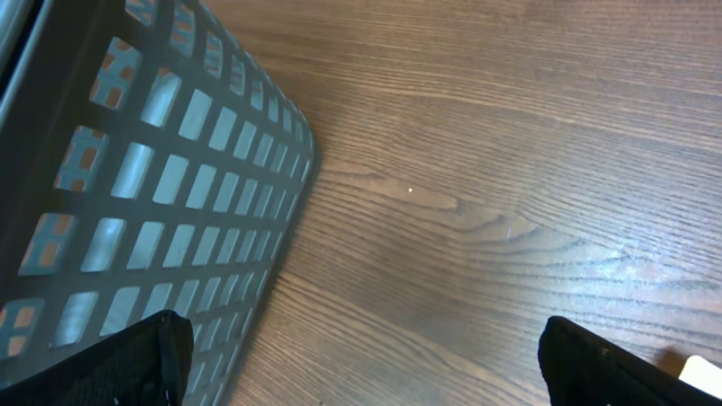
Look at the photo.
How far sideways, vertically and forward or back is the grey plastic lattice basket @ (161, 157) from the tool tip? Left 9.8 cm, up 1.4 cm, forward 10.0 cm
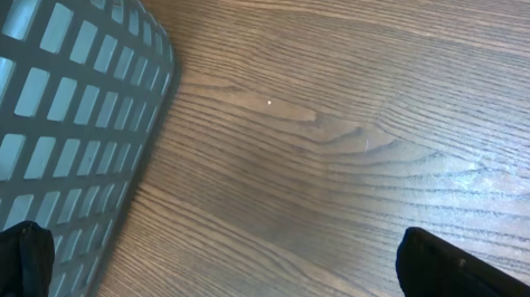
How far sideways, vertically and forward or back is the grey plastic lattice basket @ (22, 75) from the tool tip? Left 9.8 cm, up 1.1 cm, forward 9.9 cm
